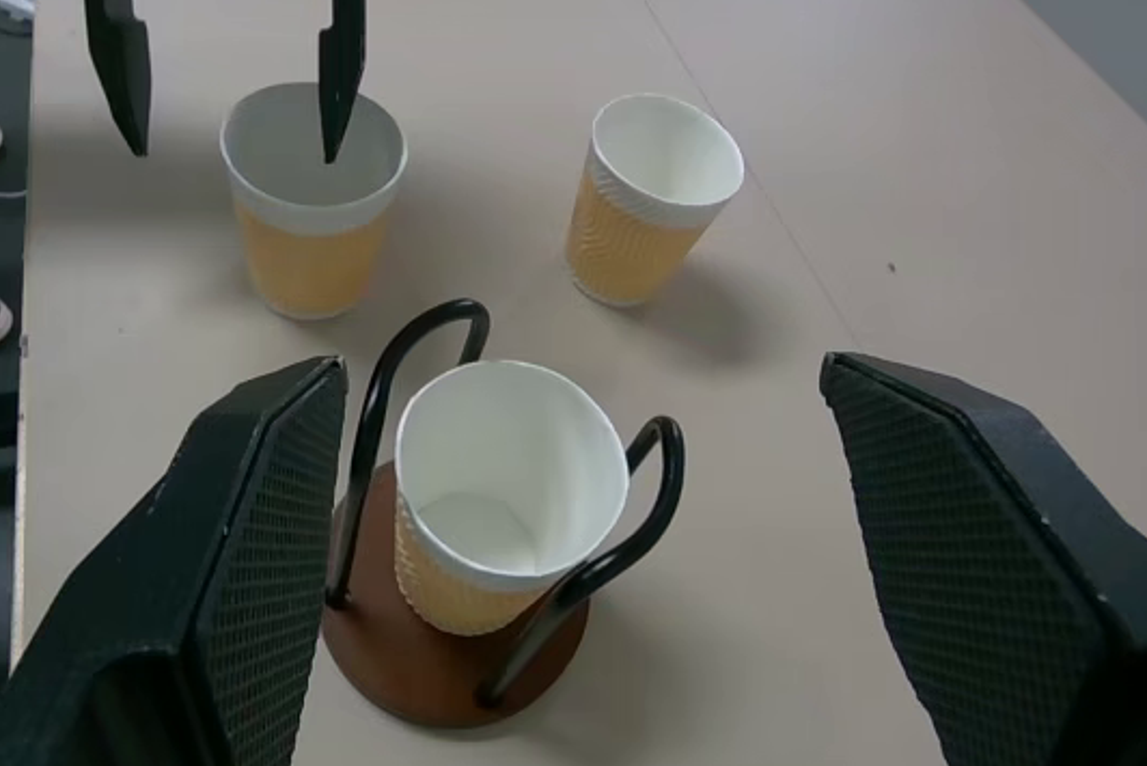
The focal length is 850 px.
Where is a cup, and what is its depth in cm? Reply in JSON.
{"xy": [313, 216], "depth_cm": 32.0}
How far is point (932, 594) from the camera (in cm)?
7.9
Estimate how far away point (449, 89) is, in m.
0.490
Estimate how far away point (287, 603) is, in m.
0.078
